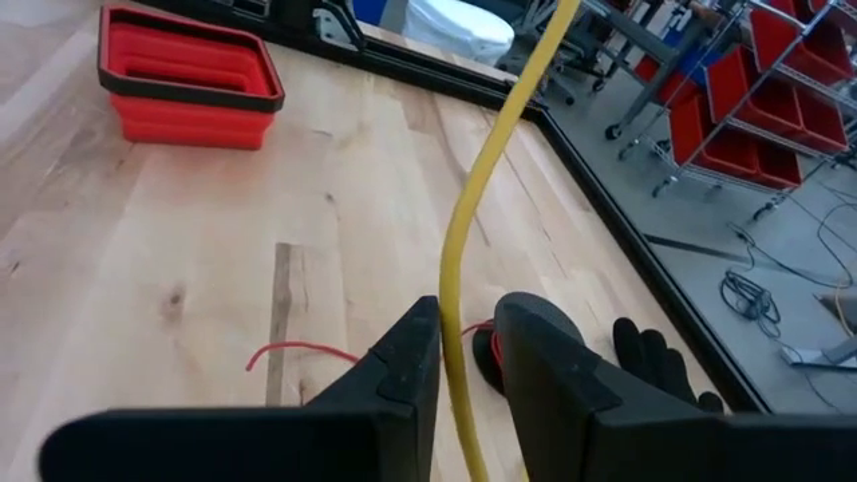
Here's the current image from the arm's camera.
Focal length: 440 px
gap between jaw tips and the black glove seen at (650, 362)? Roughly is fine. Something like 28 cm.
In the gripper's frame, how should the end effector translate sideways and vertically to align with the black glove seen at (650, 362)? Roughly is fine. Move the gripper 16 cm to the right and 14 cm down.
